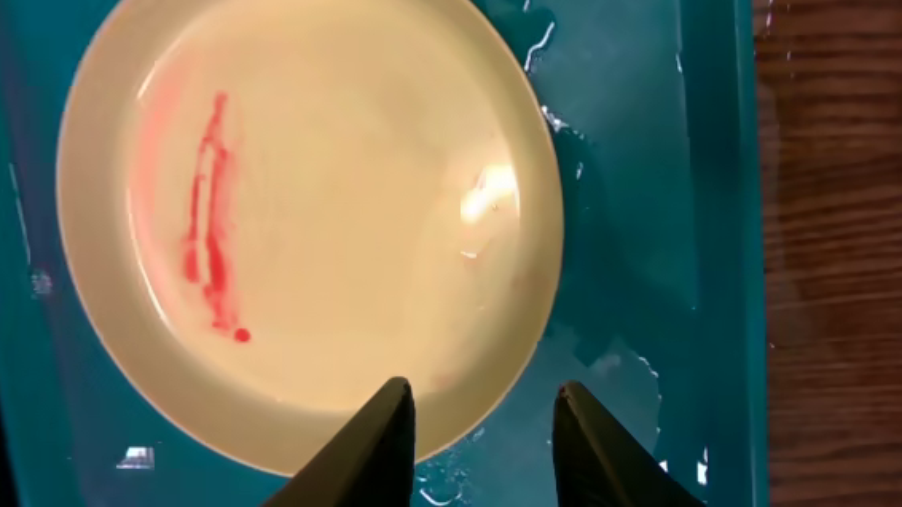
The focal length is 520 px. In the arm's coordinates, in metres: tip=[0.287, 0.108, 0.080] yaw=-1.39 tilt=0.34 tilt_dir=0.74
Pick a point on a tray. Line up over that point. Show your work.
Tray: pixel (619, 7)
Where the gripper would land: (527, 286)
Error right in the picture ≈ 0.027 m
Error up in the picture ≈ 0.091 m
Picture right, in the arm's axes = (cos(yaw), sin(yaw)) = (cos(-1.39), sin(-1.39)) = (0.180, -0.984)
Picture up, in the arm's axes = (-sin(yaw), cos(yaw)) = (0.984, 0.180)
Move = error right × picture right + error up × picture up = 0.027 × (0.180, -0.984) + 0.091 × (0.984, 0.180) = (0.094, -0.010) m
Target = tip + move = (0.287, 0.108) + (0.094, -0.010) = (0.381, 0.098) m
Distance to move = √(0.094² + (-0.010)²) = 0.095 m
Lined up before moving (within 0.02 m)? 0.095 ≥ 0.02, so no
